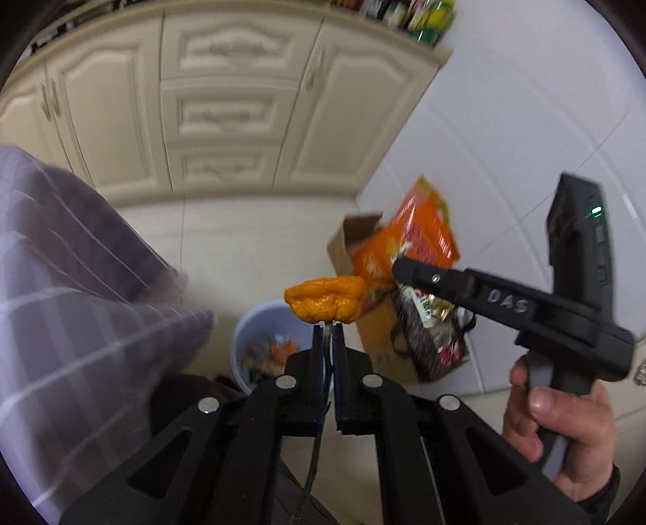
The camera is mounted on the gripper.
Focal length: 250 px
Lengthwise, the orange peel comes in at around 3.9 cm.
The real width of the orange peel is roughly 2.1 cm.
The distance from the camera to the patterned bag is 63.1 cm.
Of the orange peel and the cardboard box, nearest the camera position is the orange peel.
